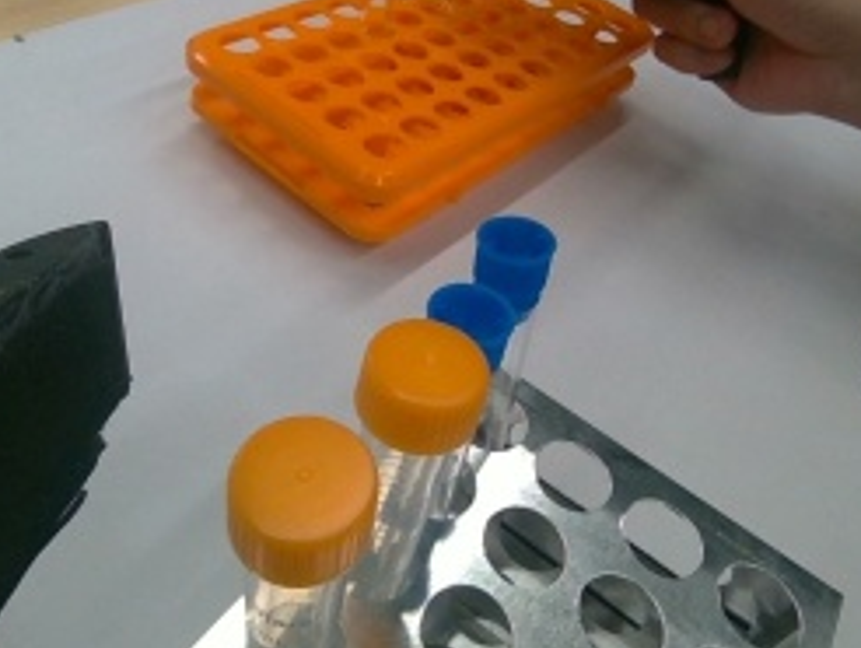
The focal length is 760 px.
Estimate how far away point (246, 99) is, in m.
0.32
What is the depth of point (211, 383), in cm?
26.6
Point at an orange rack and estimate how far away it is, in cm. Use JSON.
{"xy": [383, 99], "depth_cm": 33.4}
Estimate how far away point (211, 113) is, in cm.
34.4
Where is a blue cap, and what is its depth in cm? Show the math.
Position in the image: (463, 306)
Edges: (442, 288), (507, 342)
Apparent size = √((507 − 442)² + (342 − 288)²) = 85 px
Actual size ≈ 1.6 cm
Depth = focal length × actual size ÷ apparent size = 760 × 1.6 ÷ 85 = 14.3 cm
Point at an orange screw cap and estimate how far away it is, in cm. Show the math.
Position in the image: (299, 481)
Edges: (302, 418), (302, 586)
Apparent size = 586 − 418 = 168 px
Actual size ≈ 2.2 cm
Depth = focal length × actual size ÷ apparent size = 760 × 2.2 ÷ 168 = 10.0 cm
